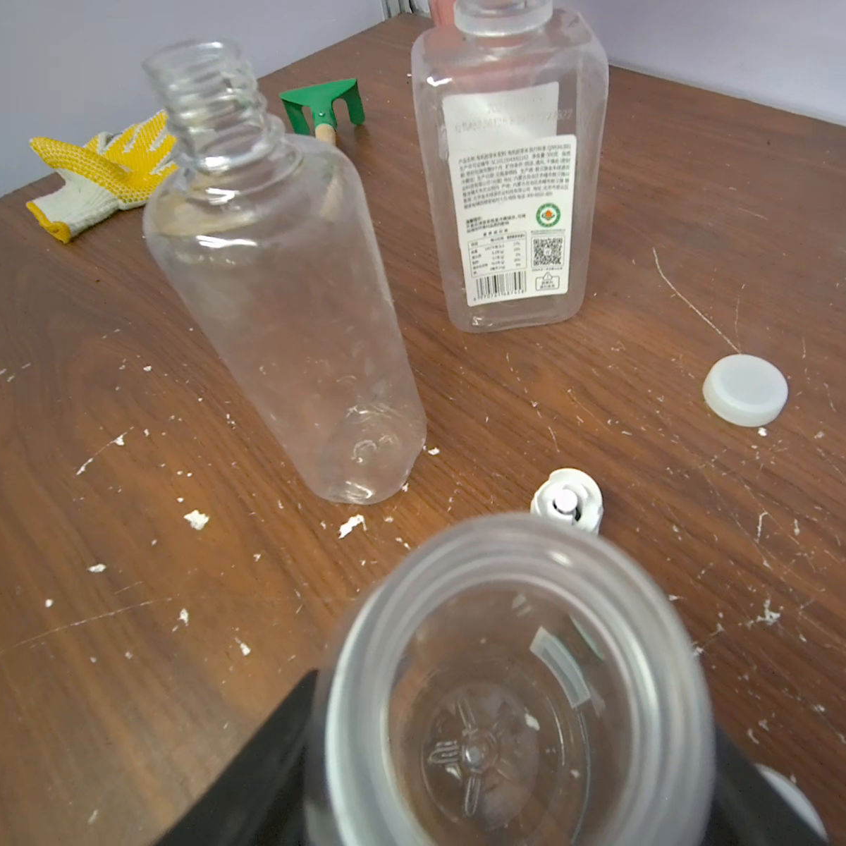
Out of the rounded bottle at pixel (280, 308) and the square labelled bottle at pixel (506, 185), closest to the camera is the rounded bottle.
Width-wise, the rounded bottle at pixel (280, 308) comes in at 0.070 metres.
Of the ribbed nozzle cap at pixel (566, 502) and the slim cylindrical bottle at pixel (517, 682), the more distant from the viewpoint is the ribbed nozzle cap.
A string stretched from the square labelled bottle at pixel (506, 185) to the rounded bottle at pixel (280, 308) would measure 0.137 metres.
